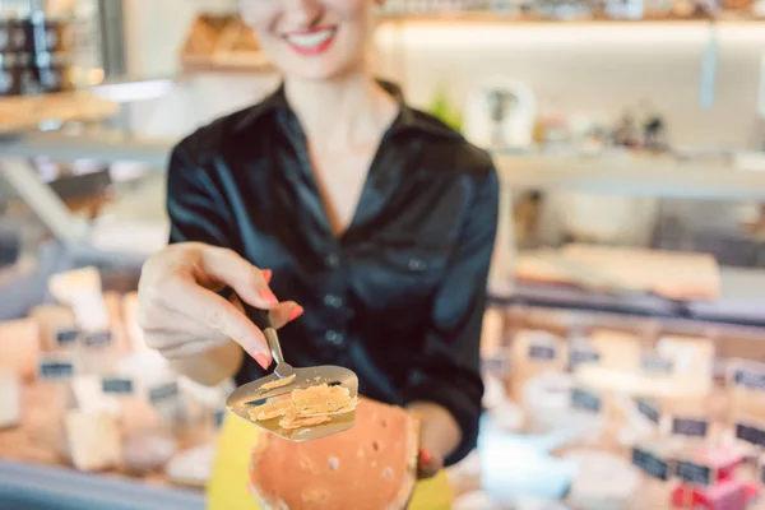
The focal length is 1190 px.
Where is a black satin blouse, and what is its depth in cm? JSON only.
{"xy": [374, 263], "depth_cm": 124.1}
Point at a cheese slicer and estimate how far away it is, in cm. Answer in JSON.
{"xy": [286, 388], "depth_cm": 88.8}
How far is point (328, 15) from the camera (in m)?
1.16
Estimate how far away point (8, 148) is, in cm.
169.2
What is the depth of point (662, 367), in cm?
154.2
